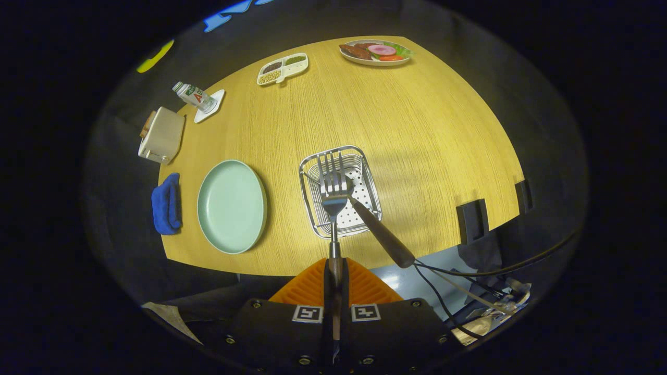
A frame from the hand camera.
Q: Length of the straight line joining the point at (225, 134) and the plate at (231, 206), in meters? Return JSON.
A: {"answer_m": 0.229}
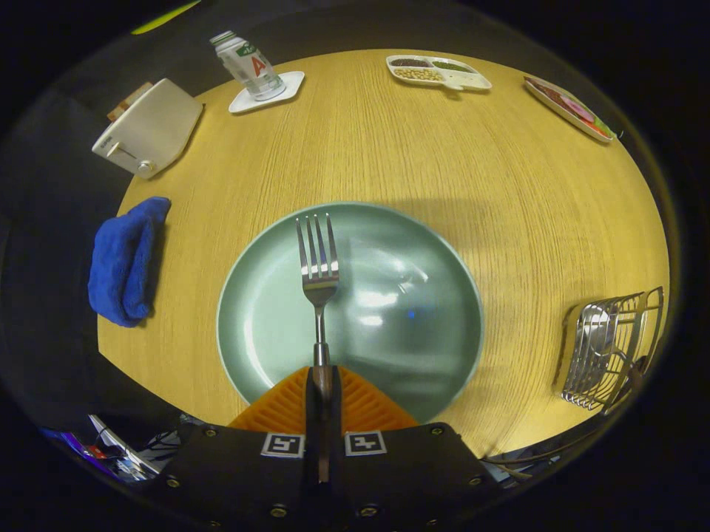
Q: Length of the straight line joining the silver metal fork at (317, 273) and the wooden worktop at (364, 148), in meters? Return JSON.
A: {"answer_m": 0.172}
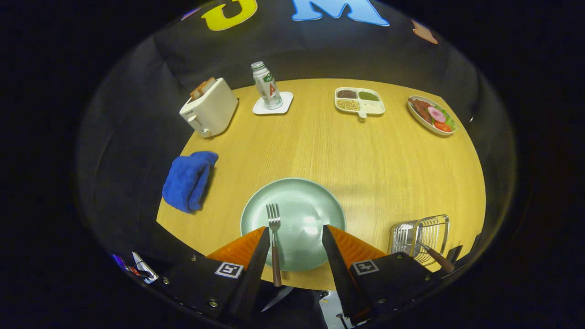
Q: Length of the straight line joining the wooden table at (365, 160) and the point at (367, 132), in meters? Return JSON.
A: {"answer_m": 0.102}
